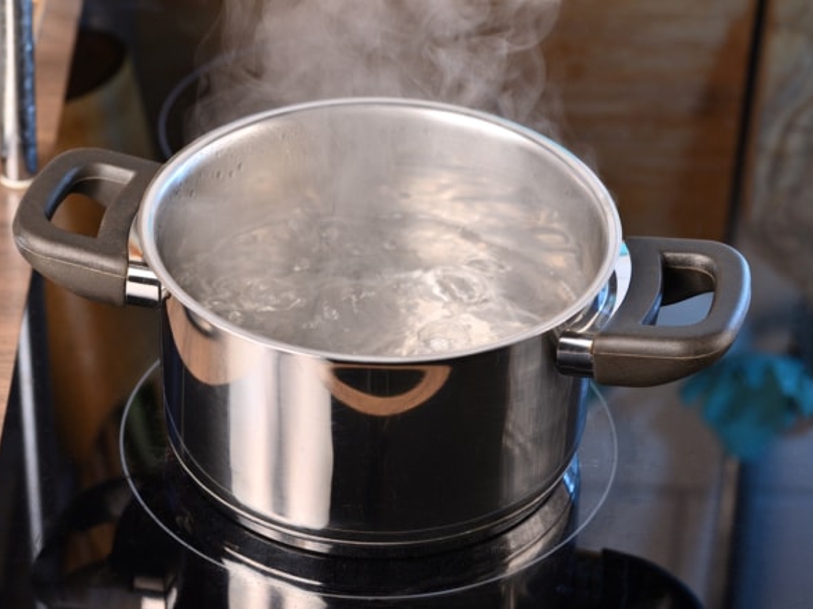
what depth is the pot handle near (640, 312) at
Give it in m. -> 0.894
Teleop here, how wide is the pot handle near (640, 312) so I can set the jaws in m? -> 0.086
